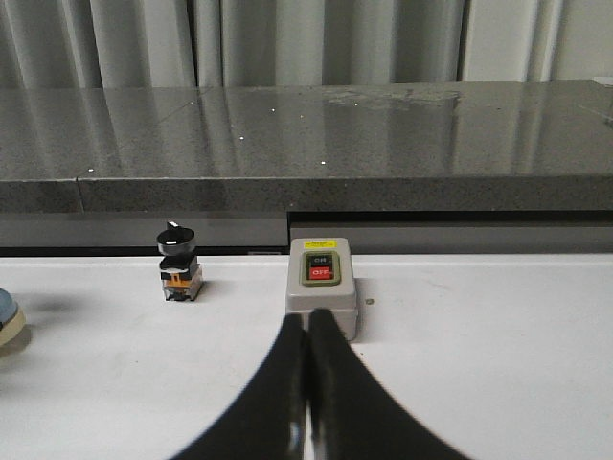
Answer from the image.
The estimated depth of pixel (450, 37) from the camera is 1.023 m.
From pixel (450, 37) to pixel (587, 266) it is 0.682 m.
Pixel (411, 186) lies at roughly 0.493 m from the camera.
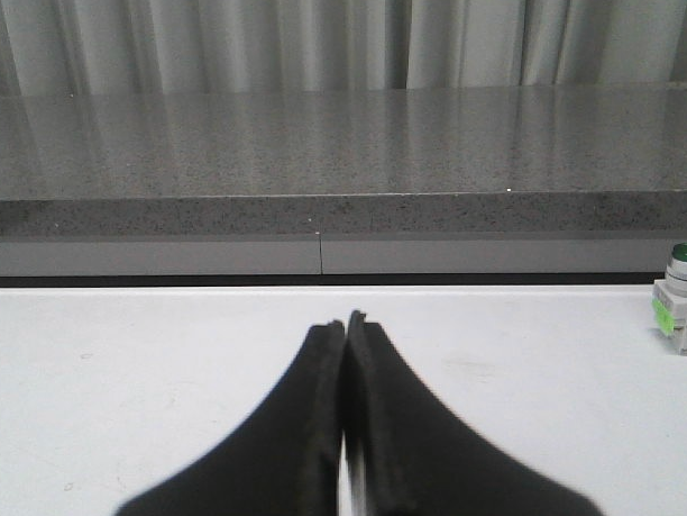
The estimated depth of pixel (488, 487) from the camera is 0.063 m.
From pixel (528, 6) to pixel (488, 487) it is 1.124 m.
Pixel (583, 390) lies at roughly 0.396 m from the camera.
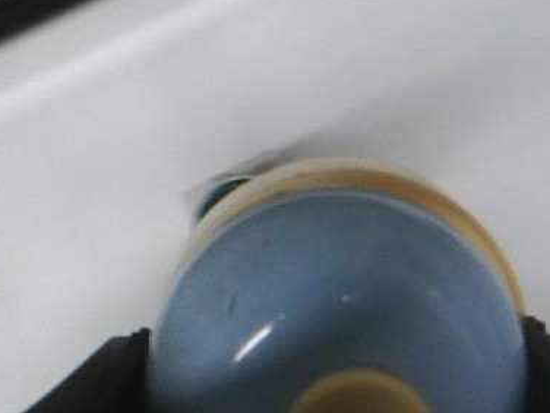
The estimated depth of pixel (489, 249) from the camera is 0.228 m.
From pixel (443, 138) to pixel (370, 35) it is 0.045 m.
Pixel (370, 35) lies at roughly 0.258 m from the camera.
